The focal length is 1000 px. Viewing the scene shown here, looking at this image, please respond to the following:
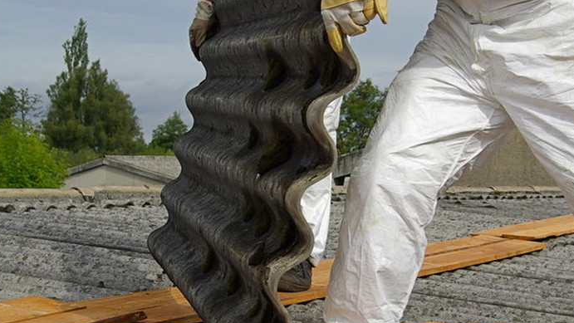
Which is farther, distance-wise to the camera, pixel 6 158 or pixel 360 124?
pixel 360 124

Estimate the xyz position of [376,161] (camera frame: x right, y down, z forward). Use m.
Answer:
(0.22, 0.00, 2.45)

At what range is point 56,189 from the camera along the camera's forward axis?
22.4ft

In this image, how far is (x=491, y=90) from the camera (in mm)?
2526

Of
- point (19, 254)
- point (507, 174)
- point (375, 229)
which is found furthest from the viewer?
point (507, 174)

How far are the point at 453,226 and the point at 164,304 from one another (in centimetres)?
360

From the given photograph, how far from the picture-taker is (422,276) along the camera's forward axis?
4.41m

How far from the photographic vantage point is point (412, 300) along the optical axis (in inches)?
152

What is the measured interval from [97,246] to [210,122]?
5.08 feet

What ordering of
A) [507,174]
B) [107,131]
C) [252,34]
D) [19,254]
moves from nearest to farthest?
[252,34] < [19,254] < [507,174] < [107,131]

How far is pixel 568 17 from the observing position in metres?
2.47

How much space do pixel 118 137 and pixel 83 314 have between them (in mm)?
58177

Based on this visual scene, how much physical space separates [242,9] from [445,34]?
0.83 m

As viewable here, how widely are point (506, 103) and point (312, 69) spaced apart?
49 centimetres

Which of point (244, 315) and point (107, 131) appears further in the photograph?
point (107, 131)

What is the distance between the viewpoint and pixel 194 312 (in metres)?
3.32

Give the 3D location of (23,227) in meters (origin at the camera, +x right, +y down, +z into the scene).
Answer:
(-1.38, 0.34, 5.26)

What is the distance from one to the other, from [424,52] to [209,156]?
33.8 inches

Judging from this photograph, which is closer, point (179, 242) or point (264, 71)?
point (264, 71)

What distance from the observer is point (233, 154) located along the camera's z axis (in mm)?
2944

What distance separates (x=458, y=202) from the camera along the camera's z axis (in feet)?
29.4

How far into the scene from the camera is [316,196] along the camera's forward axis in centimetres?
394

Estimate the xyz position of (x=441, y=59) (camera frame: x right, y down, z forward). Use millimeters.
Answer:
(401, -265, 2605)
